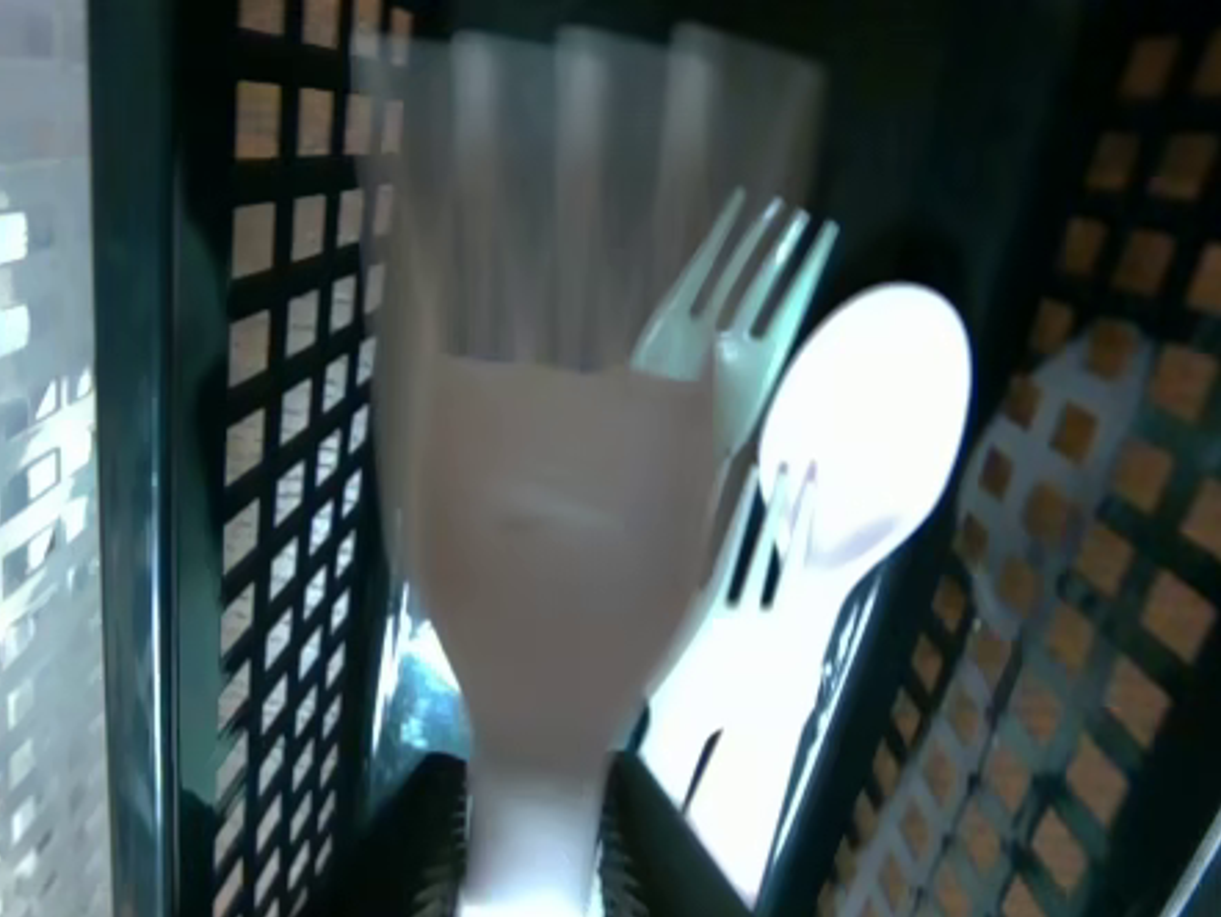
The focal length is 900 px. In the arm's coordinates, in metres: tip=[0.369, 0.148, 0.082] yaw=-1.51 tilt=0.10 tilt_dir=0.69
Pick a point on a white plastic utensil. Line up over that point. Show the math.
White plastic utensil: at (863, 423)
Spot straight below the gripper: (556, 522)
Gap right in the image ≈ 0.053 m
Gap up in the image ≈ 0.023 m
Image right, in the arm's axes = (cos(yaw), sin(yaw)) = (cos(-1.51), sin(-1.51)) = (0.061, -0.998)
Image up, in the arm's axes = (-sin(yaw), cos(yaw)) = (0.998, 0.061)
Move = gap right · image right + gap up · image up = 0.053 · (0.061, -0.998) + 0.023 · (0.998, 0.061) = (0.026, -0.051) m
Goal = tip + move = (0.369, 0.148) + (0.026, -0.051) = (0.395, 0.097) m
Length of the move = √(0.026² + (-0.051)²) = 0.057 m
Lined up before moving (within 0.02 m)? 0.057 ≥ 0.02, so no
